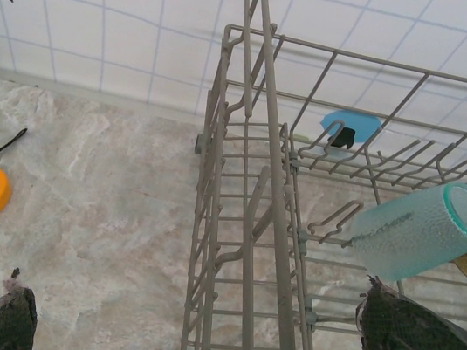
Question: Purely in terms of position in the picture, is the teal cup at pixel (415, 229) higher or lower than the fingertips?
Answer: higher

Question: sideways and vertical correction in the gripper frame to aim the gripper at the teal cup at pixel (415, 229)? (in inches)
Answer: 7.5 in right, then 3.8 in down

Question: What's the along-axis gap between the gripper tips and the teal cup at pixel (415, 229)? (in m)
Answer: 0.176 m

